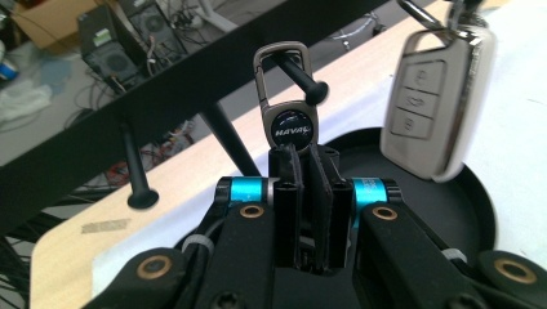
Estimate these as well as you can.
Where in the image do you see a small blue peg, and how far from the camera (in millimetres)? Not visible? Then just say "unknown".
unknown

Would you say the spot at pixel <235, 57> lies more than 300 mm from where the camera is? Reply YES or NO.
NO

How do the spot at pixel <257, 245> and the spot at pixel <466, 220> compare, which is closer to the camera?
spot at pixel <257, 245>

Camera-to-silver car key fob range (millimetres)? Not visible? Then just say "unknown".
115

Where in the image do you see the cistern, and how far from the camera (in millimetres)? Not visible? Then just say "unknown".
unknown

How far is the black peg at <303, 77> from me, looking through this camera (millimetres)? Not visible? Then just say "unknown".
97

